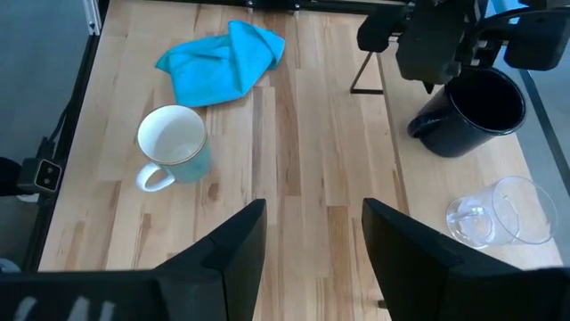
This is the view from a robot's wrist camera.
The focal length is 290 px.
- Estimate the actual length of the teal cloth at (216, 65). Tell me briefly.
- 24.5 centimeters or so.
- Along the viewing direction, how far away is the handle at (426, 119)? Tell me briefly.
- 37.0 centimeters.
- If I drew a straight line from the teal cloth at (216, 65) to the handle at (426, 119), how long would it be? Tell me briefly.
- Around 41.1 centimeters.
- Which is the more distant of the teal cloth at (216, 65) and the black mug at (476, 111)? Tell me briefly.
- The teal cloth is farther.
